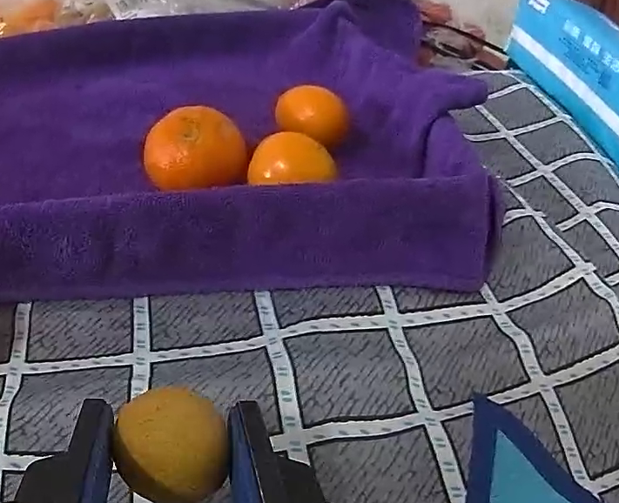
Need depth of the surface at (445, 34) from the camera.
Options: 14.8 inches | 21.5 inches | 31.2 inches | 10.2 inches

14.8 inches

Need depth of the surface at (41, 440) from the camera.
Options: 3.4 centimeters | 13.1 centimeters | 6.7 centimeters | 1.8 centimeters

13.1 centimeters

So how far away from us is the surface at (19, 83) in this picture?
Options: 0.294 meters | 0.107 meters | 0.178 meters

0.294 meters

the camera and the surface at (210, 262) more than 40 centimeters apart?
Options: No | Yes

No

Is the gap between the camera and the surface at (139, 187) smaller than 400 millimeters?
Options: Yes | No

Yes

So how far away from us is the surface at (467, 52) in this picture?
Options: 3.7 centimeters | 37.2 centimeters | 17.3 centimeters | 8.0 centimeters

37.2 centimeters

